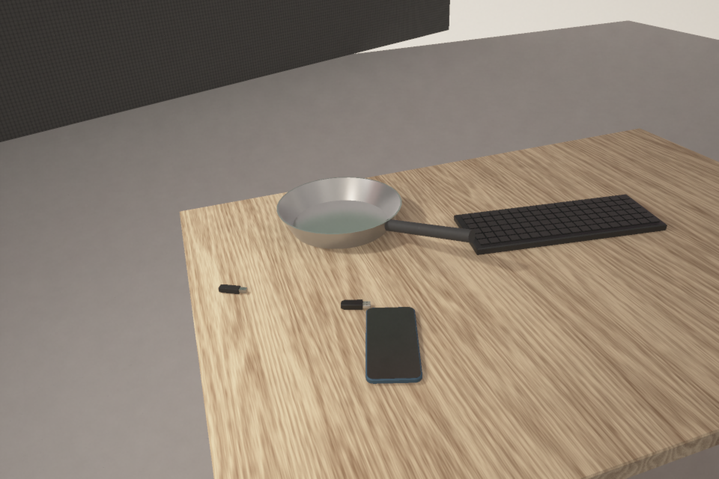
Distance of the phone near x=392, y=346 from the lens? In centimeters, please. Approx. 78.3 cm.
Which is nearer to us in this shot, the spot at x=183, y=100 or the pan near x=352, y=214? The pan near x=352, y=214.
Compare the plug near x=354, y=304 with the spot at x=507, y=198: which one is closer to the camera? The plug near x=354, y=304.
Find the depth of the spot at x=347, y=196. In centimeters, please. Approx. 118.6 cm.
